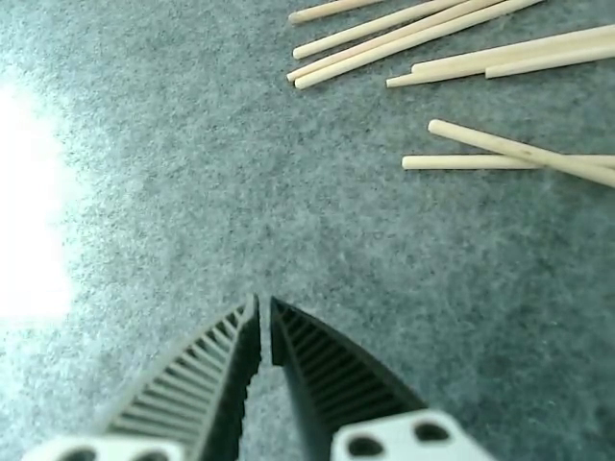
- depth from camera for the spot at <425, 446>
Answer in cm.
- About 7.0 cm from the camera.
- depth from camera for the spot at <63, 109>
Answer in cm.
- About 25.9 cm from the camera.
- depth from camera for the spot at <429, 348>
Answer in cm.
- About 14.9 cm from the camera.
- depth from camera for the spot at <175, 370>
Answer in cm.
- About 9.5 cm from the camera.
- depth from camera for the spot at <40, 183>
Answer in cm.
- About 23.8 cm from the camera.
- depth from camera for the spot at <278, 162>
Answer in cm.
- About 19.9 cm from the camera.
